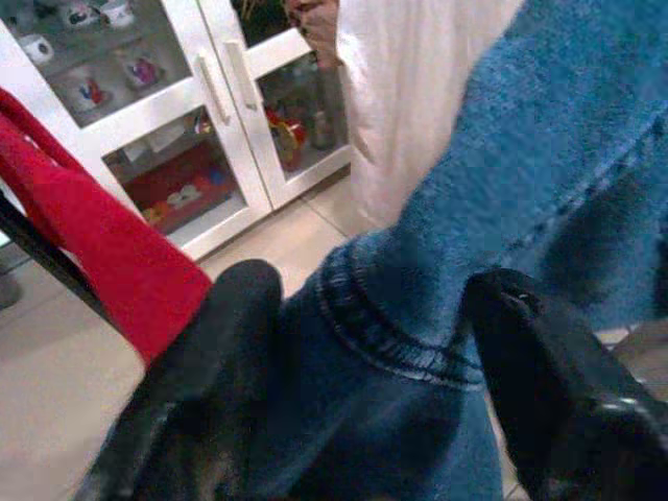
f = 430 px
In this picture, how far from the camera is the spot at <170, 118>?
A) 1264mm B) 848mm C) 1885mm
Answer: B
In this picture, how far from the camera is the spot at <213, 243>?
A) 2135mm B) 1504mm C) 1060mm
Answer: C
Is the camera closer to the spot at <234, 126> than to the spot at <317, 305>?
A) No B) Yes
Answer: A
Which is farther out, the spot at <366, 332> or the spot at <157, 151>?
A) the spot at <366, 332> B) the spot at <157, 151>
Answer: B
